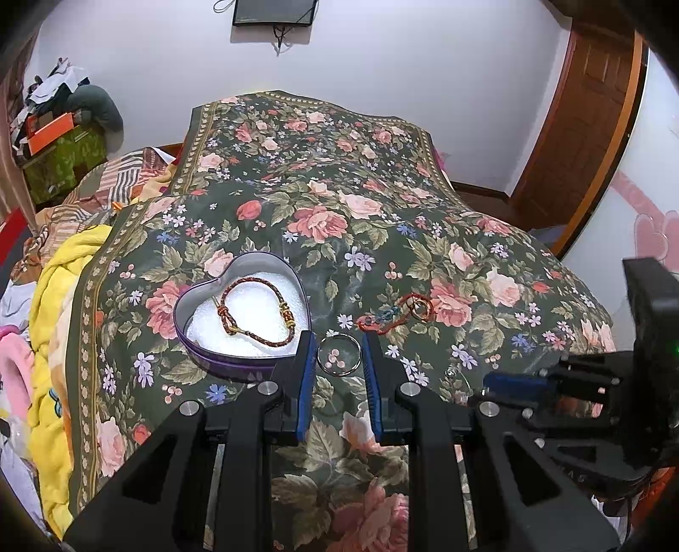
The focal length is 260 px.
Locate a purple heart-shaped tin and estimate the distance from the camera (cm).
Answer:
[187, 297], 16.5 cm

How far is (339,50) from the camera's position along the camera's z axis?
102.3 centimetres

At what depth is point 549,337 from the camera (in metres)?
0.183

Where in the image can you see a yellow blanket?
(60, 295)

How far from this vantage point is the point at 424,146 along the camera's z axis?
0.763 m

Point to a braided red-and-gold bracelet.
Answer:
[254, 310]

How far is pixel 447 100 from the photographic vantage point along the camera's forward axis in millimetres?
1329

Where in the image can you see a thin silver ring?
(321,365)

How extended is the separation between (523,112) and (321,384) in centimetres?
234.1

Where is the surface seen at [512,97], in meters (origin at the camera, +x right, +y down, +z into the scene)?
(1.278, -1.319, 1.294)

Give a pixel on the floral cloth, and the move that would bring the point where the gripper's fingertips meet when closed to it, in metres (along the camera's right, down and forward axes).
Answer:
(340, 190), offset (-0.001, -0.141, 0.195)

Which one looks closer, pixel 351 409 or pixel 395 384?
pixel 395 384

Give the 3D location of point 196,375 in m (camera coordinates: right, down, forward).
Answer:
(-0.102, 0.072, 0.154)

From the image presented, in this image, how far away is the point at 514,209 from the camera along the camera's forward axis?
1.874 meters

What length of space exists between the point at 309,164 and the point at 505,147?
200.9 cm

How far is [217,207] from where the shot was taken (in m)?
0.269

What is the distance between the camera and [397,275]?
25.2 cm

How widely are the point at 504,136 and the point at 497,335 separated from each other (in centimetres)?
210.9

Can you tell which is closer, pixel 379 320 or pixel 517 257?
pixel 379 320

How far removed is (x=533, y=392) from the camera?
5.17 inches

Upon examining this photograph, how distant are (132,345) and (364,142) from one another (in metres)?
0.688

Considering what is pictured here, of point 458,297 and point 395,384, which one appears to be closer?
point 395,384

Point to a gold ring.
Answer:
[419, 308]
